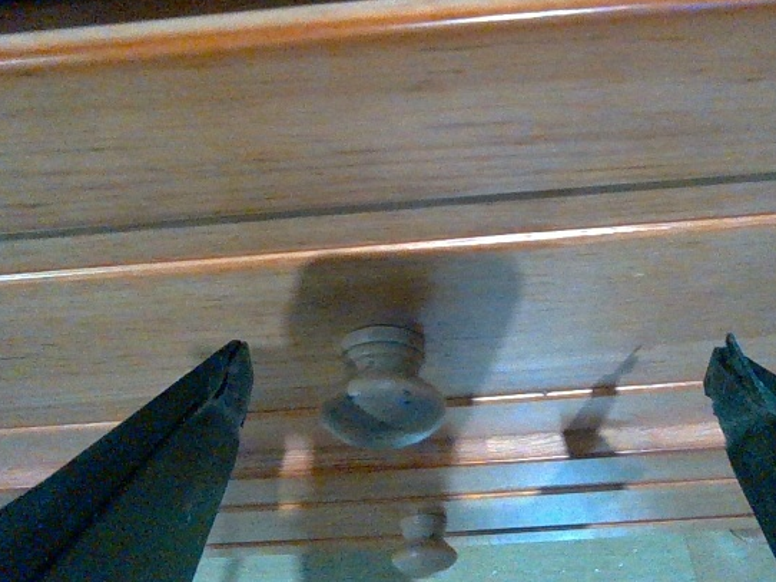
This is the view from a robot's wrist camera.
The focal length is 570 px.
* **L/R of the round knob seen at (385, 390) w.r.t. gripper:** left
